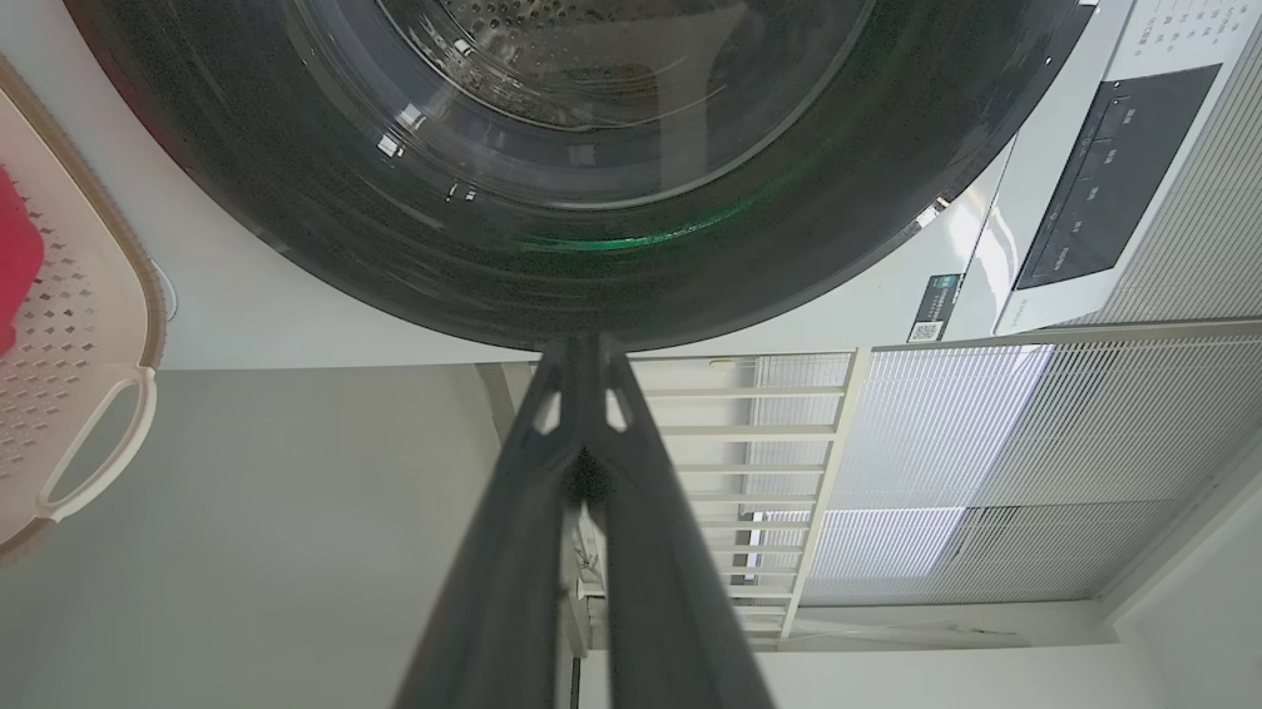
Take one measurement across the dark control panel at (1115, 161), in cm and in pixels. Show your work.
True size ≈ 15.2 cm
Edges: (1053, 283), (1162, 73)
Size in the image = sqrt((1162 - 1053)^2 + (283 - 73)^2) = 237 px
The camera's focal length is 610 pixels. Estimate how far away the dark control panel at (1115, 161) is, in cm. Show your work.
Depth = focal length * true size / size in the image = 610 * 15.2 / 237 = 39.1 cm
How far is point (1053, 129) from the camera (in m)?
0.352
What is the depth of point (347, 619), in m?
1.069
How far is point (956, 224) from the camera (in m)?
0.393
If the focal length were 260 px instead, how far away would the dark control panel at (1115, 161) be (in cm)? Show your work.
Depth = focal length * true size / size in the image = 260 * 15.2 / 237 = 16.7 cm
